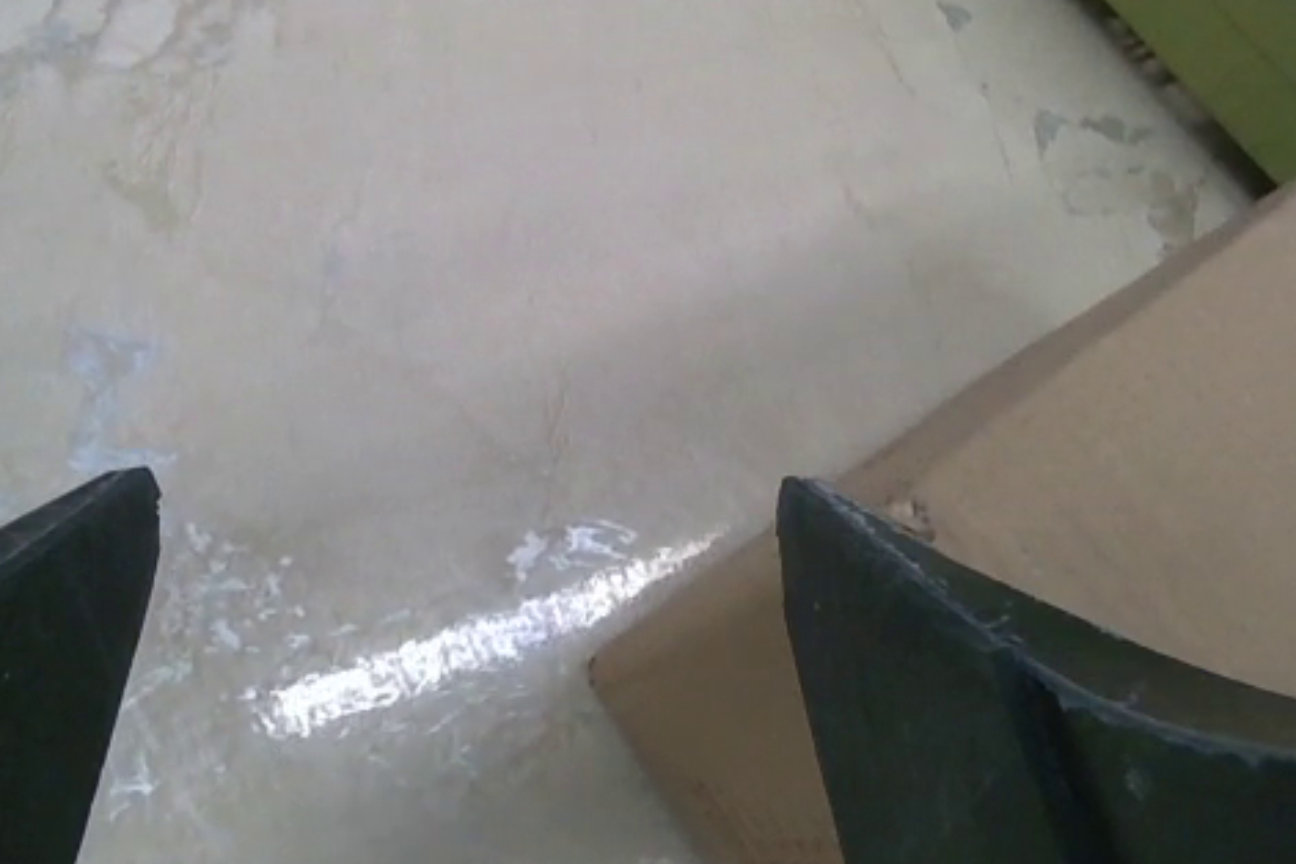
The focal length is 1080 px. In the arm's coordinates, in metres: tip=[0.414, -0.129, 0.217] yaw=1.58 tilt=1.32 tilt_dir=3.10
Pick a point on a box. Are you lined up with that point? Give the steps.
Box: pixel (1170, 474)
Where the gripper would land if lowered vertically: (356, 706)
Error right in the image ≈ 0.133 m
Error up in the image ≈ 0.018 m
Image right, in the arm's axes = (cos(yaw), sin(yaw)) = (cos(1.58), sin(1.58)) = (-0.009, 1.000)
Image up, in the arm's axes = (-sin(yaw), cos(yaw)) = (-1.000, -0.009)
Move = error right × image right + error up × image up = 0.133 × (-0.009, 1.000) + 0.018 × (-1.000, -0.009) = (-0.019, 0.133) m
Target = tip + move = (0.414, -0.129) + (-0.019, 0.133) = (0.395, 0.004) m
Length of the move = √((-0.019)² + 0.133²) = 0.134 m
Lined up (within 0.02 m)? 0.134 ≥ 0.02, so no
